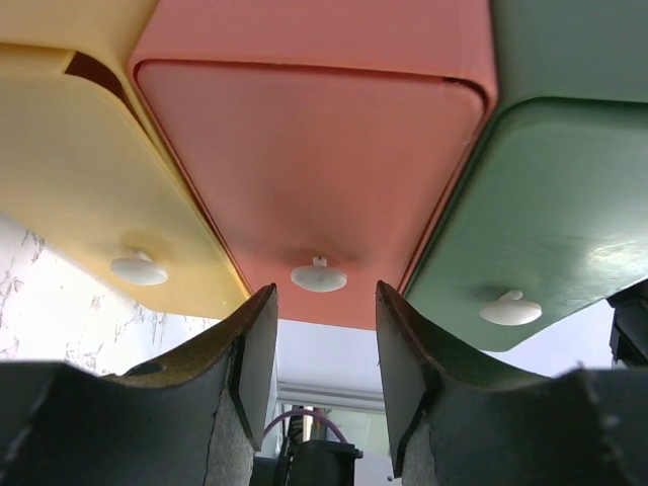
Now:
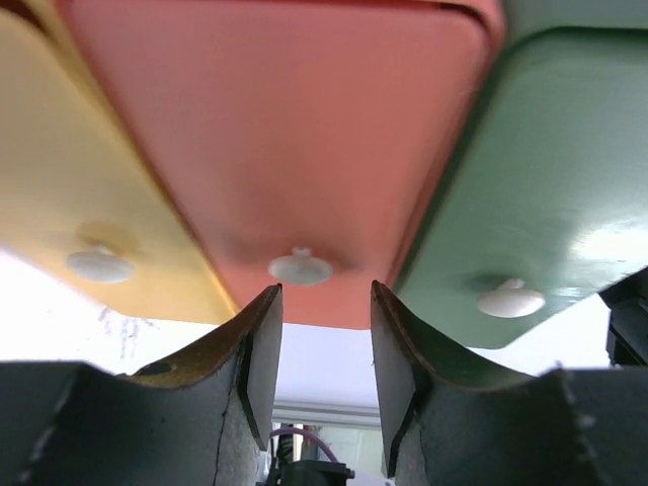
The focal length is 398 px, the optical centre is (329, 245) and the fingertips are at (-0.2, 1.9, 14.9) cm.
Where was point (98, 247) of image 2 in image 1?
[138, 254]
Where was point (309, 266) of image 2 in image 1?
[326, 275]
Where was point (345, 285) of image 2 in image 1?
[358, 291]
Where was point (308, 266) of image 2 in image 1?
[325, 275]
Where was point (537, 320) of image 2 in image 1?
[537, 328]
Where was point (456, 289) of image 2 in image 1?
[460, 298]
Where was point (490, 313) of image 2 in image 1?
[492, 321]
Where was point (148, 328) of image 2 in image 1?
[174, 316]
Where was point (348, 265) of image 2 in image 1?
[362, 273]
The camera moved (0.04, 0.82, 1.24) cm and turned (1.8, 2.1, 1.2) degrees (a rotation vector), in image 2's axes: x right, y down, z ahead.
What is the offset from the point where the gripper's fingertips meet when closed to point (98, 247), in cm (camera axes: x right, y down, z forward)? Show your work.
In image 1: (138, 254)
Lens distortion: small
Without the rotation = (138, 254) rotated by (-1.8, -2.1, -1.2) degrees = (120, 271)
Disparity in y = 271 - 247 = 24 px
Pixels from centre = 271 - 245 = 26 px
Depth = (focal length · move down - pixels from centre · move ahead) / disparity = (398 · 0.82 - 26 · 1.24) / 24 = (326.36 - 32.24) / 24 = 294.12 / 24 = 12.3 cm
Right of the camera = (x - centre x) · depth / focal length = (98 - 329) · 12.3 / 398 = -7.1 cm
Down from the camera = (y - centre y) · depth / focal length = (247 - 245) · 12.3 / 398 = 0.1 cm
Offset = (right, down, depth) - fingertips = (-7.1, 0.1, 12.3) - (-0.2, 1.9, 14.9) = (-6.9, -1.8, -2.6) cm
Would the fingertips close on that exact spot? no
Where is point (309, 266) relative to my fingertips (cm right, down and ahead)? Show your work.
In image 1: (326, 275)
Lens distortion: small
Without the rotation = (326, 275) rotated by (-1.8, -2.1, -1.2) degrees = (312, 288)
Disparity in y = 288 - 266 = 22 px
Pixels from centre = 288 - 245 = 43 px
Depth = (focal length · move down - pixels from centre · move ahead) / disparity = (398 · 0.82 - 43 · 1.24) / 22 = (326.36 - 53.32) / 22 = 273.04 / 22 = 12.4 cm
Right of the camera = (x - centre x) · depth / focal length = (309 - 329) · 12.4 / 398 = -0.6 cm
Down from the camera = (y - centre y) · depth / focal length = (266 - 245) · 12.4 / 398 = 0.7 cm
Offset = (right, down, depth) - fingertips = (-0.6, 0.7, 12.4) - (-0.2, 1.9, 14.9) = (-0.4, -1.2, -2.5) cm
Would the fingertips close on that exact spot? no
